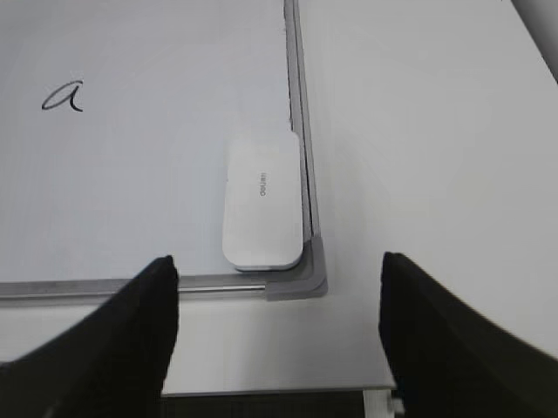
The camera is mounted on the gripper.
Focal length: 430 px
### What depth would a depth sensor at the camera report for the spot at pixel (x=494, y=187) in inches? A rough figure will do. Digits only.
15

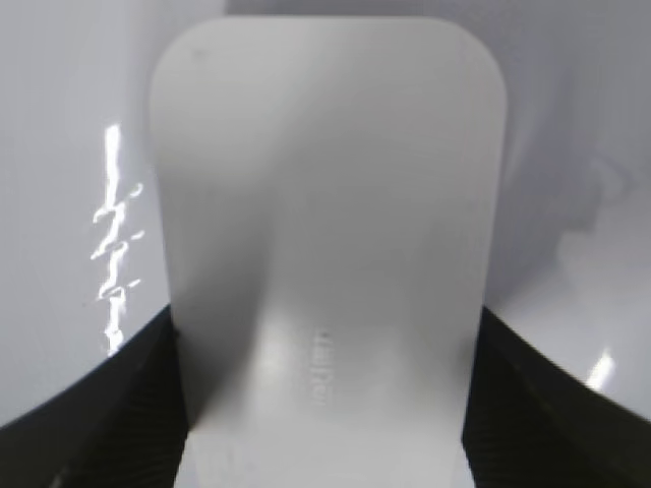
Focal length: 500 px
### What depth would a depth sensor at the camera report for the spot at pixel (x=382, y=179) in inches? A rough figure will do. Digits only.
4

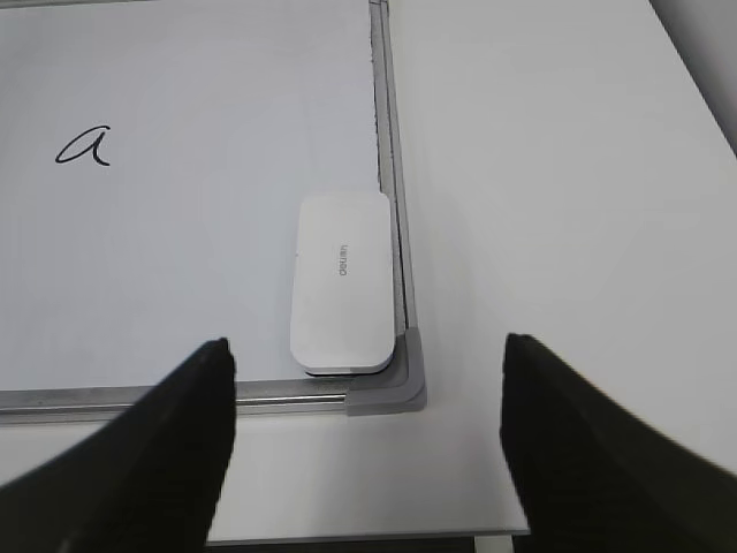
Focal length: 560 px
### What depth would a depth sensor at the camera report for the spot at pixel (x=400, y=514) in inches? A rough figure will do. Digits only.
12

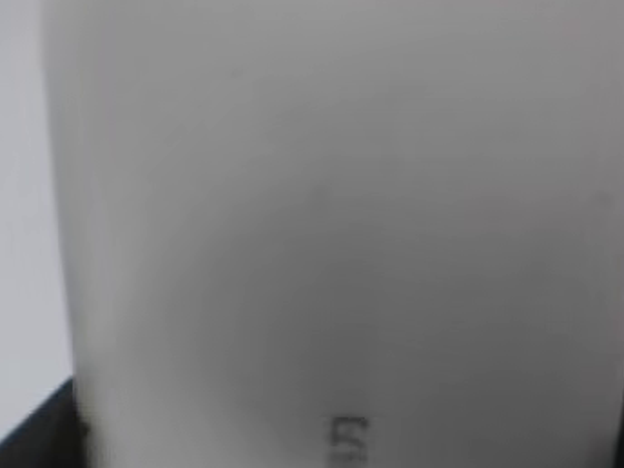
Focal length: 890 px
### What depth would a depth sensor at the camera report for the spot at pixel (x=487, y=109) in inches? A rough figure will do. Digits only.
4

